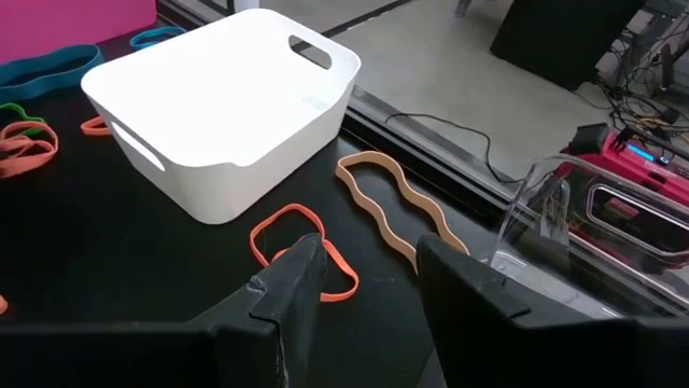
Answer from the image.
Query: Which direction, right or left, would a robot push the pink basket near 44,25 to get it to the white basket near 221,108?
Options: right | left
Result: right
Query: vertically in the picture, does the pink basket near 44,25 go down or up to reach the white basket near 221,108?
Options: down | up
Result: down
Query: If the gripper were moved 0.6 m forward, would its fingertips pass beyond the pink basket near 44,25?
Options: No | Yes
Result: Yes
